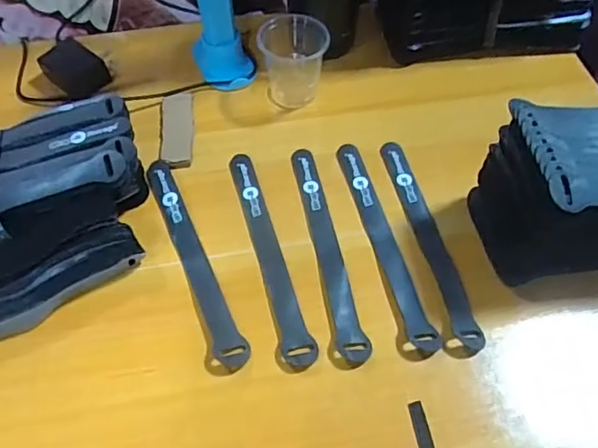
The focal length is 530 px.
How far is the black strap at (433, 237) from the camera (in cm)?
43.6
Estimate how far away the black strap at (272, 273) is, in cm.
43.0
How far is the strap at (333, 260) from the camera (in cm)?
43.2
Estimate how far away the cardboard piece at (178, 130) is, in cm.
51.3
